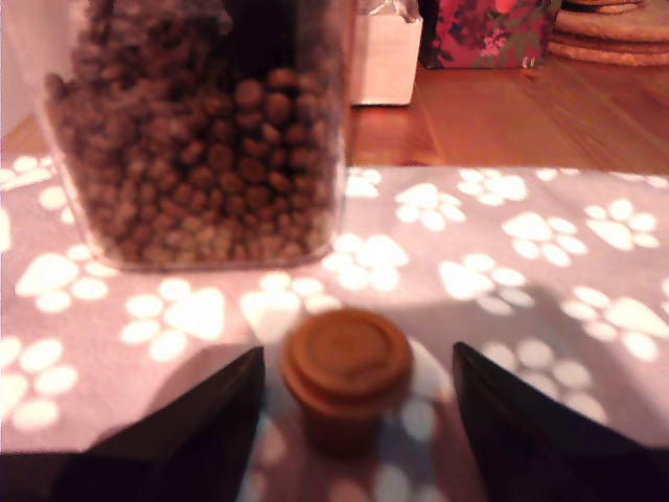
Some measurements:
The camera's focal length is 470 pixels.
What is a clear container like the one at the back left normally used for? It is normally used for storing dry goods and keeping their contents visible.
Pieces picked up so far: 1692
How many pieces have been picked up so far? 1692 pieces
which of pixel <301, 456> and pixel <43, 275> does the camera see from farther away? Pixel <43, 275>.
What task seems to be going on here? The gripper seems to be reaching for the small brown object between its fingers.
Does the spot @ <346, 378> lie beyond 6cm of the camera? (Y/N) Y.
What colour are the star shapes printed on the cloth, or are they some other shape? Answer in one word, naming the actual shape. Pawprints
